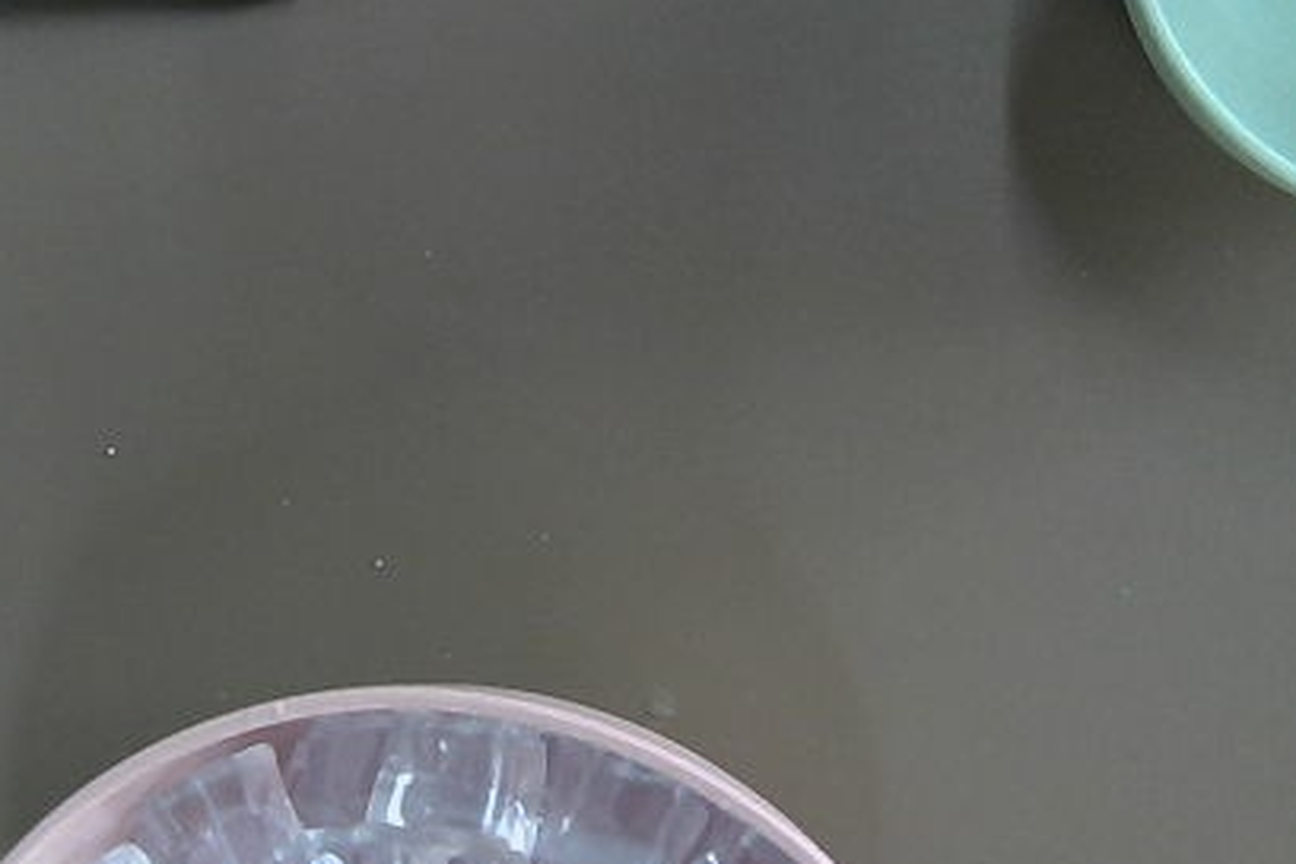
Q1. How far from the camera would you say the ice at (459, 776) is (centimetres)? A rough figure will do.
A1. about 25 centimetres

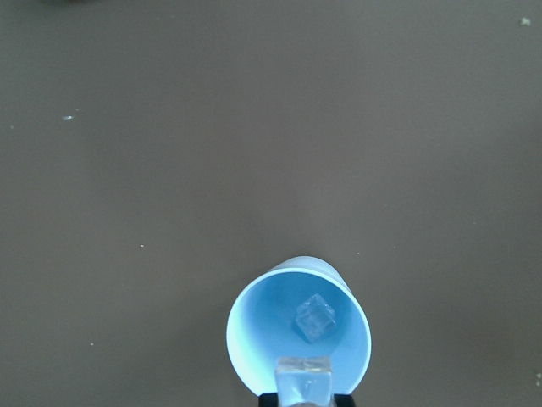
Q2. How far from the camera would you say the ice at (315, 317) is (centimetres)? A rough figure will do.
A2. about 28 centimetres

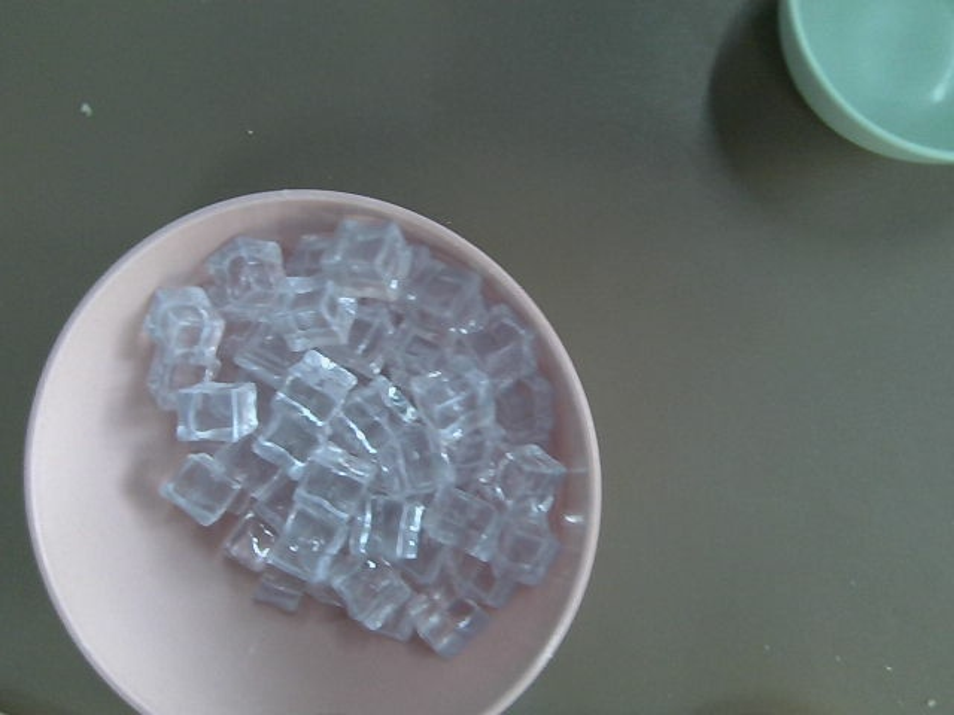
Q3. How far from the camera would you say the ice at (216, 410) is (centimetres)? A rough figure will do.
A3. about 27 centimetres

